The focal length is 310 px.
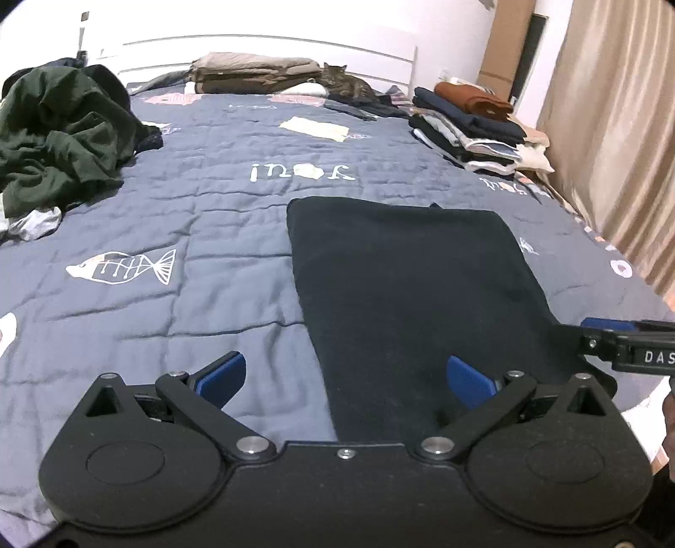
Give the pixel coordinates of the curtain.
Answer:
(612, 127)

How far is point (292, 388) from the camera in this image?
0.228 metres

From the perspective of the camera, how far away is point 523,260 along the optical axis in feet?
1.042

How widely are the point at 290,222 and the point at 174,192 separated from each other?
0.736 ft

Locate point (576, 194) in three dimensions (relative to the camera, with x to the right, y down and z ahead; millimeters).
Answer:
(1238, -443, 1313)

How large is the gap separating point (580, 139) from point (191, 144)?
1770 mm

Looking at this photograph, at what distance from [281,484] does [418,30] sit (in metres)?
2.243

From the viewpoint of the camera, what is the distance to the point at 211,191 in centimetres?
44.3

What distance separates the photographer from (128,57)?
3.588ft

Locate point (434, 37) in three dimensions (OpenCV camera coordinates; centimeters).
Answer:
(58.6, -158.8, 157.0)

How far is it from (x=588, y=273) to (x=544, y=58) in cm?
176.0

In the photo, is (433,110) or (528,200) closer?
(528,200)

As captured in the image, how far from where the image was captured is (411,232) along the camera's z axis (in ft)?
1.119

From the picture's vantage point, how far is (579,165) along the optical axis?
126.1cm

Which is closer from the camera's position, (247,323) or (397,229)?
(247,323)

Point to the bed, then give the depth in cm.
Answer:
(176, 219), 36.8 cm

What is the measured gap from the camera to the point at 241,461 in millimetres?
54

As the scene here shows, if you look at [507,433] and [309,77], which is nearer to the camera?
[507,433]

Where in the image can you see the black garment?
(413,287)

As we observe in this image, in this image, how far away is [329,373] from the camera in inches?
7.97
